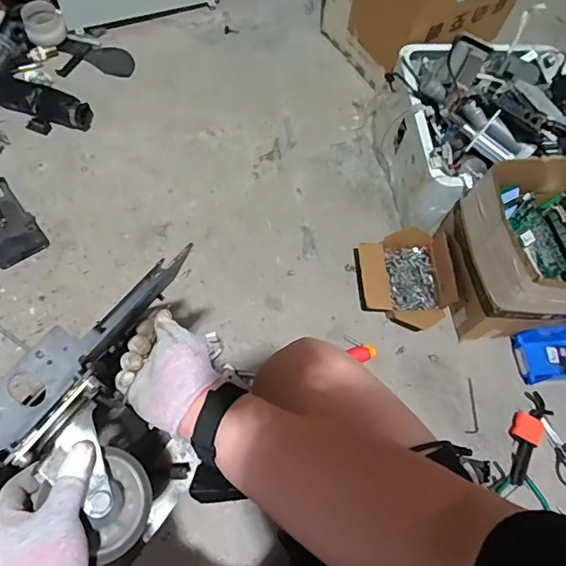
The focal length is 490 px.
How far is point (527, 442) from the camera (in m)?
0.907
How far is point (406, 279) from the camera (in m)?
0.960
